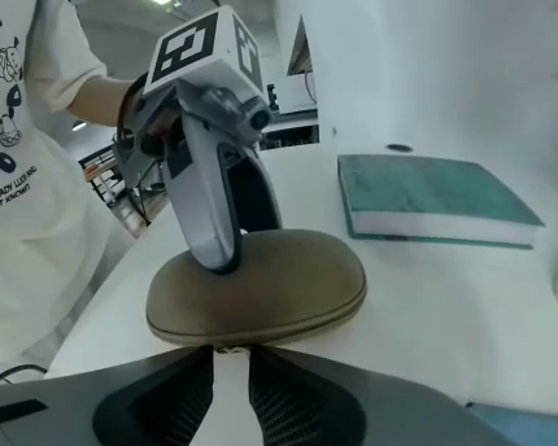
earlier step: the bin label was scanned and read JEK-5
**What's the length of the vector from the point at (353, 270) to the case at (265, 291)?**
58 mm

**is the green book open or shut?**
it's shut

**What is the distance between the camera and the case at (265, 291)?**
102 mm

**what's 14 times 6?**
14 times 6 is 84.

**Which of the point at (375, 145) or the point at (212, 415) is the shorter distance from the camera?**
the point at (212, 415)

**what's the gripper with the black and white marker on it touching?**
it's touching the brownish rounded case.

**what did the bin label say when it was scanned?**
the bin label said JEK-5.

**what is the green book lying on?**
the green book is lying on the white table.

